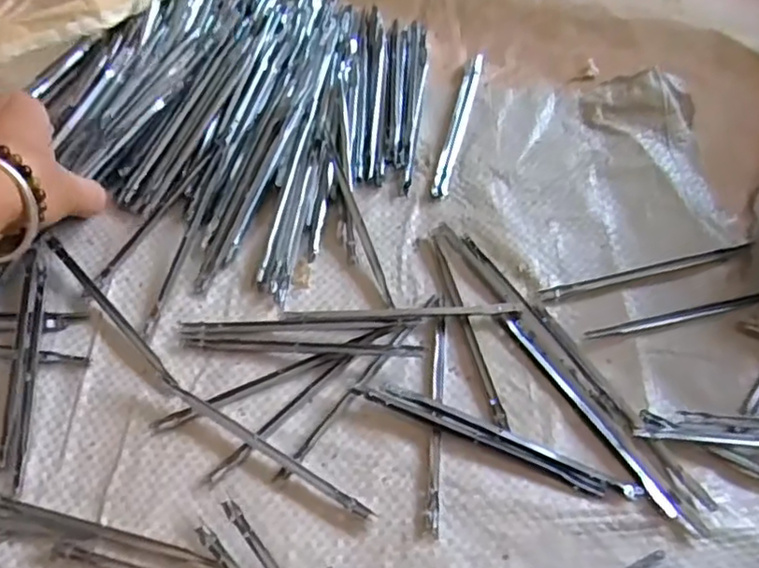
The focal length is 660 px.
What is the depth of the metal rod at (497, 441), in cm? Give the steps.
Edge pixels: (363, 386), (635, 498)
True size ≈ 14.4 cm
Apparent size = √((635 - 363)² + (498 - 386)²) = 294 px
Depth = focal length · true size / apparent size = 660 · 14.4 / 294 = 32.3 cm
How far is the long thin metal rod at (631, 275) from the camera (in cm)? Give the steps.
Edge pixels: (535, 298), (753, 243)
True size ≈ 12.7 cm
Apparent size = √((753 - 535)² + (298 - 243)²) = 225 px
Depth = focal length · true size / apparent size = 660 · 12.7 / 225 = 37.3 cm
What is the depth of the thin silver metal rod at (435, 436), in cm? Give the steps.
Edge pixels: (438, 320), (432, 535)
True size ≈ 11.0 cm
Apparent size = √((438 - 432)² + (535 - 320)²) = 215 px
Depth = focal length · true size / apparent size = 660 · 11.0 / 215 = 33.8 cm
